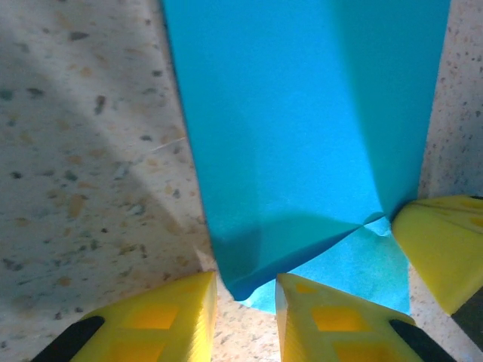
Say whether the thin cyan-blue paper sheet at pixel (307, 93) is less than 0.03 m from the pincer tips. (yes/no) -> No
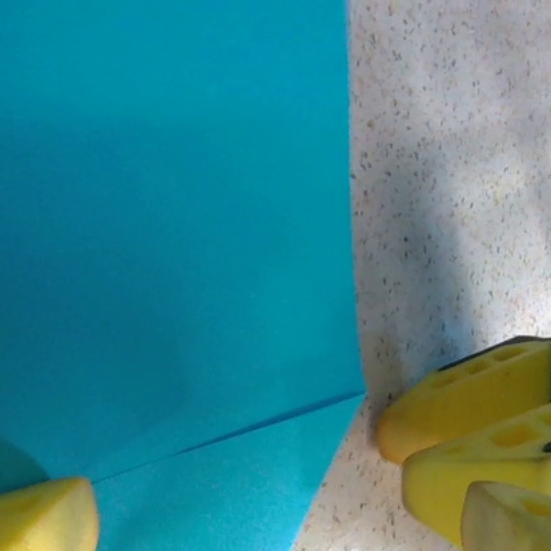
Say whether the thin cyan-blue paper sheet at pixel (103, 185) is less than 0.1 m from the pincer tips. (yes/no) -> Yes
